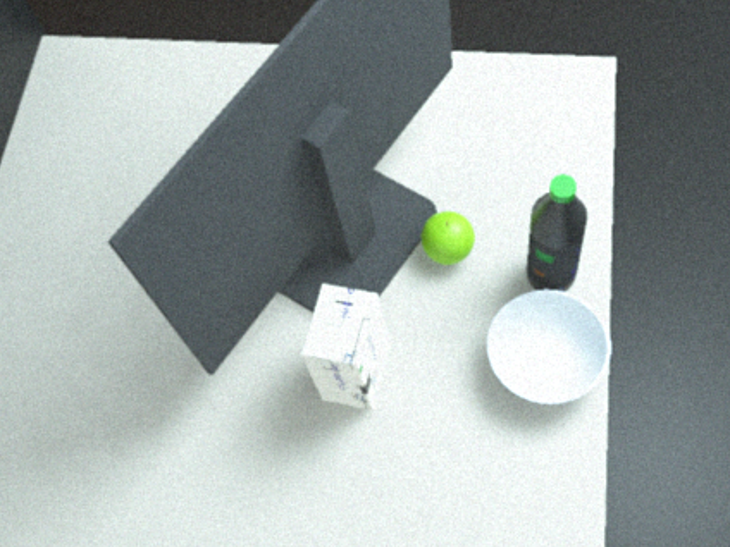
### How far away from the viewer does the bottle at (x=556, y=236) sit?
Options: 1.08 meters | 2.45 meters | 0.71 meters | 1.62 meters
1.08 meters

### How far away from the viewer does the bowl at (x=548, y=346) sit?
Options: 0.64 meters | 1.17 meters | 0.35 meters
1.17 meters

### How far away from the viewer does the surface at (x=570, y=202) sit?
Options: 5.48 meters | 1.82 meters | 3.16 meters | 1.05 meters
1.05 meters

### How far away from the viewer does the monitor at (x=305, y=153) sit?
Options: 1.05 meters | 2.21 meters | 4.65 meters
1.05 meters

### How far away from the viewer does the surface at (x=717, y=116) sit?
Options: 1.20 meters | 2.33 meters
2.33 meters

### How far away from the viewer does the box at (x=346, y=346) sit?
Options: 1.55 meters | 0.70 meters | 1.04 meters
1.04 meters

